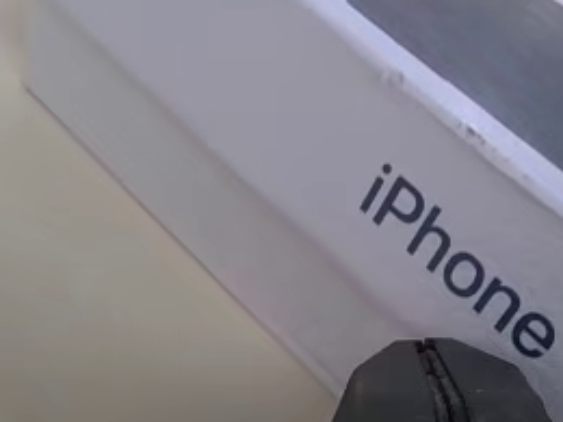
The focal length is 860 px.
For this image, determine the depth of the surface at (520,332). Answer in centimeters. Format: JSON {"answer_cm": 8.8}
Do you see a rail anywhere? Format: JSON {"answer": false}
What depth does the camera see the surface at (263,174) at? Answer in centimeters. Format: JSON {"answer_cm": 11.0}
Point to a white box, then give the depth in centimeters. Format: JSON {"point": [163, 167], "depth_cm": 12.7}
